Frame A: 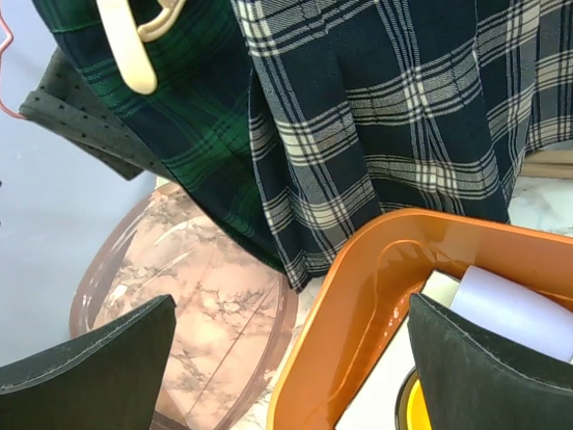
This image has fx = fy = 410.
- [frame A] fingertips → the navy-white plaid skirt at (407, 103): 0.19 metres
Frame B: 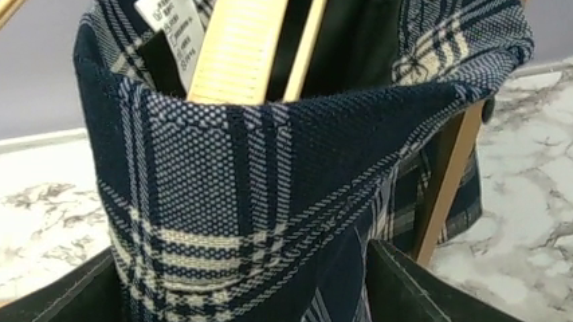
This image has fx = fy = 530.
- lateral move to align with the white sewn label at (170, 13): 0.02 metres left
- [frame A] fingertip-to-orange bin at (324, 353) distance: 0.28 metres
